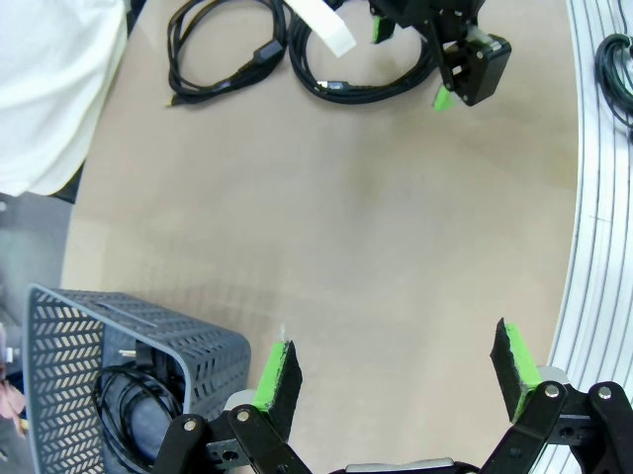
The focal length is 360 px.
(1) From this vantage point, how far off is the spot at (18, 185), in centimetres? Roughly is fine.
Solution: 36 cm
(2) From this vantage point, how far off is the grey basket near (213, 346), in centimetres? Roughly is fine.
Solution: 28 cm
(3) From this vantage point, how far off is the metal rail near (593, 197), in centimetres? Roughly is fine.
Solution: 37 cm
(4) From this vantage point, how far off is the spot at (363, 446), in centimetres? Roughly is fine.
Solution: 31 cm
(5) From this vantage point, how far off is the spot at (549, 241), in centimetres? Roughly is fine.
Solution: 29 cm
(6) From this vantage point, how far off is the spot at (329, 55), in centimetres? Roughly is fine.
Solution: 35 cm
(7) Estimate how far from the lens the spot at (427, 79) is. (Unit: centimetres) Roughly is fine.
Solution: 33 cm
(8) What is the distance between the grey basket near (213, 346) and the metal rail near (593, 197), measured point to point, in centimetres? Roughly is fine.
Solution: 49 cm
